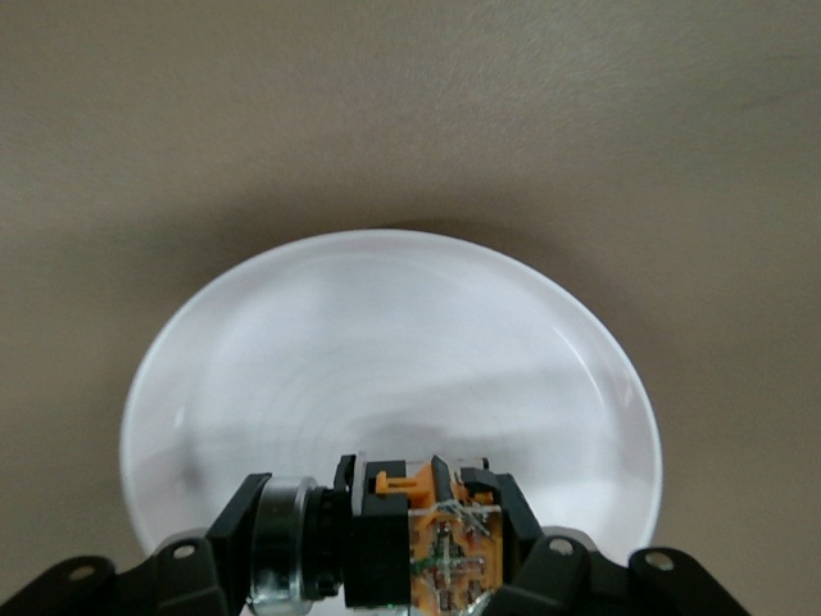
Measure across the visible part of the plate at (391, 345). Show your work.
Actual size ≈ 17.0 cm
Edges: (132, 387), (648, 399)
Size in the image = √((648 − 132)² + (399 − 387)²) = 516 px
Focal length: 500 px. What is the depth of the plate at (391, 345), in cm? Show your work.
Distance = focal length × actual size / size in the image = 500 × 17.0 / 516 = 16.5 cm
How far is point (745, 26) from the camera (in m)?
0.139
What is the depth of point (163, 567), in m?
0.105
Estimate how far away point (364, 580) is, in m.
0.122
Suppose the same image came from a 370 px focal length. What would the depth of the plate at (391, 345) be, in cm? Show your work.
Distance = focal length × actual size / size in the image = 370 × 17.0 / 516 = 12.2 cm
